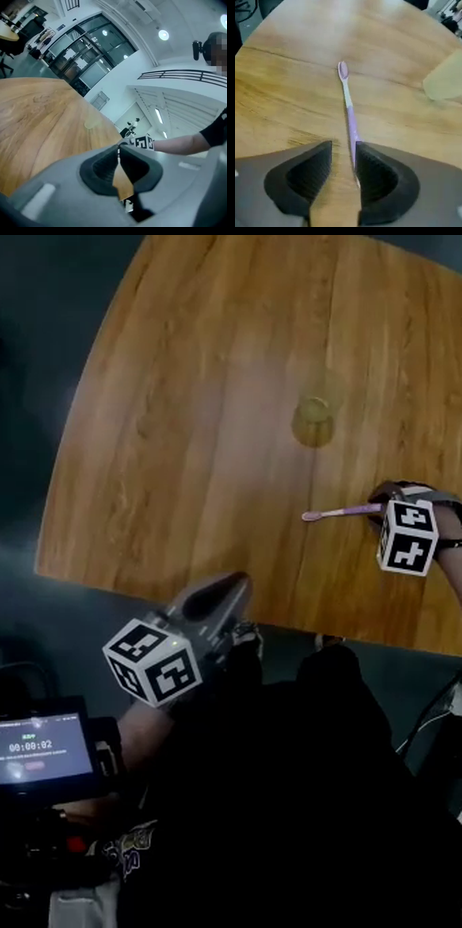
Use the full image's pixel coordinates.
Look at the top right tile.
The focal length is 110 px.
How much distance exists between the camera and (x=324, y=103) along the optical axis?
130 millimetres

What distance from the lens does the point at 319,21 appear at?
154 millimetres

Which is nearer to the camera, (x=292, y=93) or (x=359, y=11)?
(x=292, y=93)

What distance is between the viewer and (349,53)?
0.499 feet

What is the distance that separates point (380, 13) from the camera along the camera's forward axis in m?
0.208

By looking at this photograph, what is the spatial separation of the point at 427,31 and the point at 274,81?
1.463ft

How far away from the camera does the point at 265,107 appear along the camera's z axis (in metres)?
0.111

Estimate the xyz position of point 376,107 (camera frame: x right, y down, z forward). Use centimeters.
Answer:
(3.8, -0.8, 14.6)

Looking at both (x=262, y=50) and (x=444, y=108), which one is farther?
(x=444, y=108)

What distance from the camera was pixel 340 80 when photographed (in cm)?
13.9

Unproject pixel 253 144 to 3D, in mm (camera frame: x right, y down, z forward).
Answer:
(-105, 40, 102)

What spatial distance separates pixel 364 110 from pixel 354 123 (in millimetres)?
23

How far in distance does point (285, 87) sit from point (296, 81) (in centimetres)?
1.5

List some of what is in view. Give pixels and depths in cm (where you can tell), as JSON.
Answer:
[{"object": "toothbrush", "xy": [347, 106], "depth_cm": 13.5}, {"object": "cup", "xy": [454, 81]}]

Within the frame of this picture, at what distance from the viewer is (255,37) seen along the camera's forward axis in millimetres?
116

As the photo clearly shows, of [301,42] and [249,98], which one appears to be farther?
[301,42]

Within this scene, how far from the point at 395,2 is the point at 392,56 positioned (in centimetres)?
31.7

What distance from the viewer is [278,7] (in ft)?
0.454
